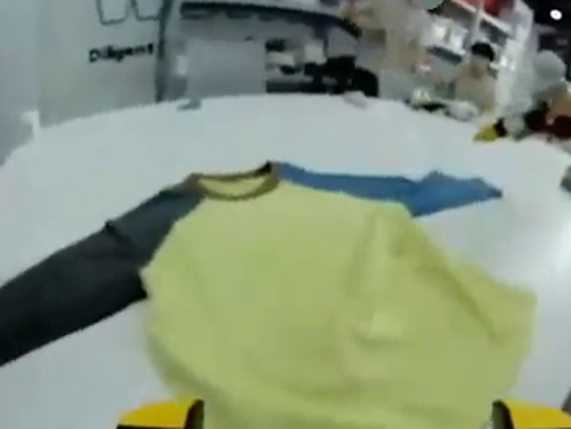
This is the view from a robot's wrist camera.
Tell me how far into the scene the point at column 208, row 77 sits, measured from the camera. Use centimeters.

184.2 centimeters

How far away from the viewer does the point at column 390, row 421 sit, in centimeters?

18.0 centimeters

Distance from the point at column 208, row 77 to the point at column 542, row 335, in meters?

1.988 meters

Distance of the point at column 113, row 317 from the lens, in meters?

0.254 meters

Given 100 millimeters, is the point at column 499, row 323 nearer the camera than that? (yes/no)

No

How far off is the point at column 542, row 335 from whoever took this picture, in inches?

9.8 inches

